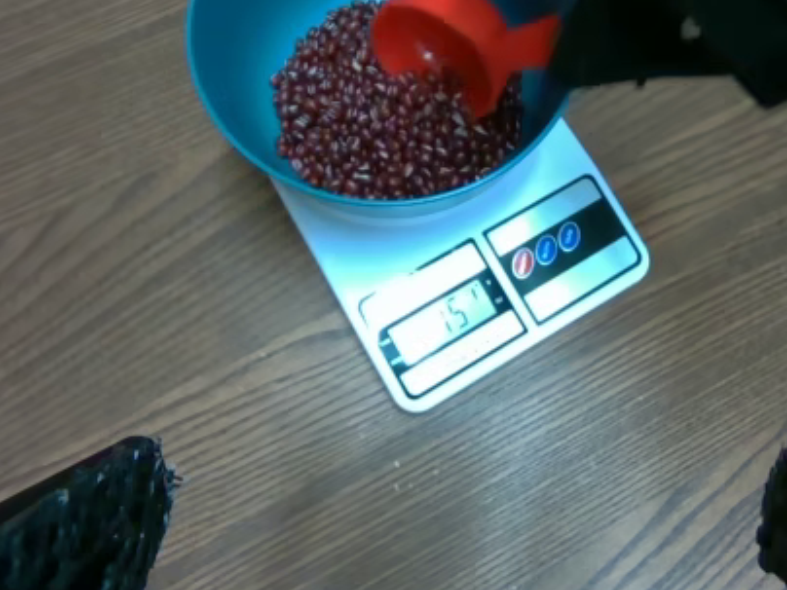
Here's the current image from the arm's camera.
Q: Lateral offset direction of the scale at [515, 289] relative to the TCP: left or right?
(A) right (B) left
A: A
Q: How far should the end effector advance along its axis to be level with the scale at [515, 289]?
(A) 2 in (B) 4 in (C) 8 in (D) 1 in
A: C
